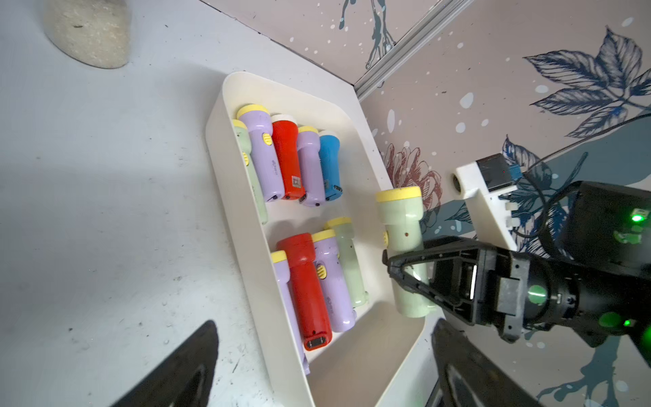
How far does the pale green flashlight @ (400, 226) lie from the point of view of this shot (centimeters)? Number only.
22.6
Is the pale green flashlight @ (400, 226) to the gripper's left or to its right?
right
